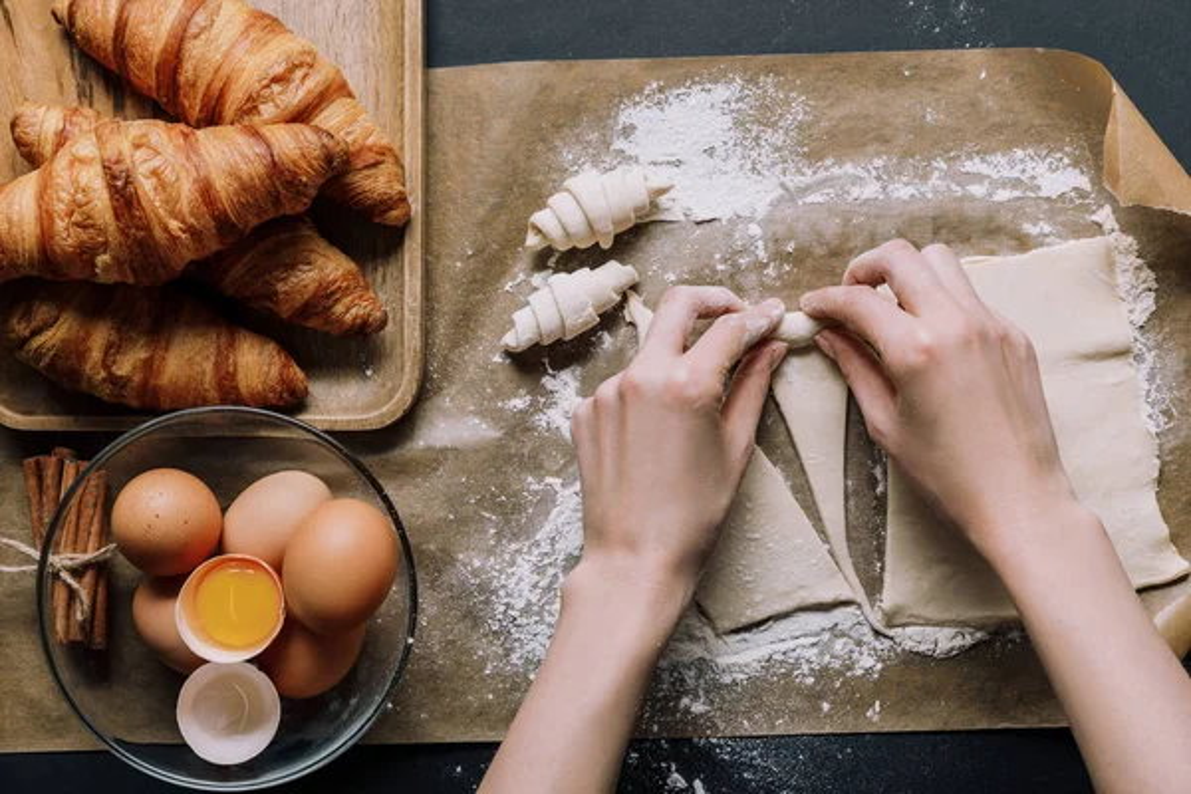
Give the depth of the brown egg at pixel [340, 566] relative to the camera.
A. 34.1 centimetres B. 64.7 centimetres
B

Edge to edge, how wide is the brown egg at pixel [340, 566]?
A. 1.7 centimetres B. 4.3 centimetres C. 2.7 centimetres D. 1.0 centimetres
B

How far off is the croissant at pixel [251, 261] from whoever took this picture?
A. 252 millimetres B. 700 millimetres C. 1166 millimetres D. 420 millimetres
B

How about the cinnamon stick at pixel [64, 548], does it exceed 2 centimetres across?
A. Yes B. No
B

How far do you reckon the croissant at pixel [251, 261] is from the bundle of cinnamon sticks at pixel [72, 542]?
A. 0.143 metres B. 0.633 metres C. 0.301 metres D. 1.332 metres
A

